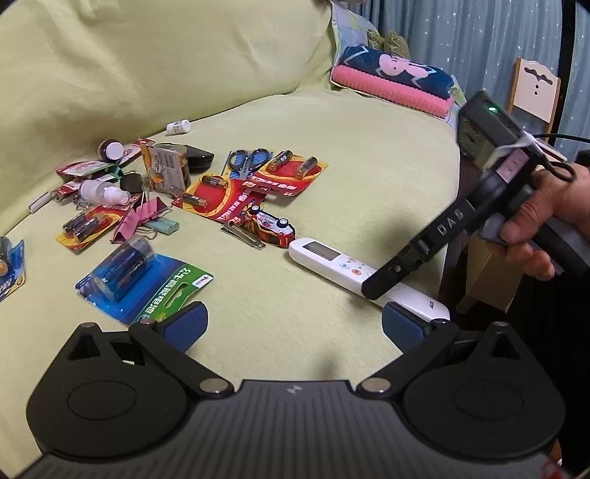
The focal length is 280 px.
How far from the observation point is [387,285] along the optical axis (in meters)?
0.21

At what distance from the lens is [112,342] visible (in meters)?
0.08

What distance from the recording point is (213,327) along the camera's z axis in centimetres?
20.5

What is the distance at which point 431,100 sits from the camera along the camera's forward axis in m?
0.91

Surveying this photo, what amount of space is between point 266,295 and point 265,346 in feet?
0.17

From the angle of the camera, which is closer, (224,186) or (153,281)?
(153,281)

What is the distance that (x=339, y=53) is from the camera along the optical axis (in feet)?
3.22

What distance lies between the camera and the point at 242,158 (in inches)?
16.39

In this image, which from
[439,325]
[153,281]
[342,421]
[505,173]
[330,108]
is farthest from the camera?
[330,108]

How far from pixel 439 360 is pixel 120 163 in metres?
0.53

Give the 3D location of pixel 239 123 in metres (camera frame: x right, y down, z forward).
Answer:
(-0.130, -0.258, 0.572)

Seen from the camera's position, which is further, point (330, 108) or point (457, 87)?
point (457, 87)

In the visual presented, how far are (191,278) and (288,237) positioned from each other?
0.11 meters

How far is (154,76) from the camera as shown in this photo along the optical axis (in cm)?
37.1

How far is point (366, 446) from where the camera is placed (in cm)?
4.1

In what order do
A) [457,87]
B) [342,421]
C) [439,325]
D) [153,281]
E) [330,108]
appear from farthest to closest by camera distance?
[457,87] → [330,108] → [153,281] → [439,325] → [342,421]

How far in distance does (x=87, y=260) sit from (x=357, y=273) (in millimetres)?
289

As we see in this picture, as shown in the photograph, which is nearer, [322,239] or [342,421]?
[342,421]

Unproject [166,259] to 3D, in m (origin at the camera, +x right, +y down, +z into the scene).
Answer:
(-0.124, 0.020, 0.238)

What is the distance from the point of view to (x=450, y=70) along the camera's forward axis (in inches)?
58.74

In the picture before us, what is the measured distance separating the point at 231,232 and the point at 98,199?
0.19 m

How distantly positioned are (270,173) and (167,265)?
0.21 meters

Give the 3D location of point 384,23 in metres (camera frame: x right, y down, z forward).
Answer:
(0.619, -1.545, 1.461)
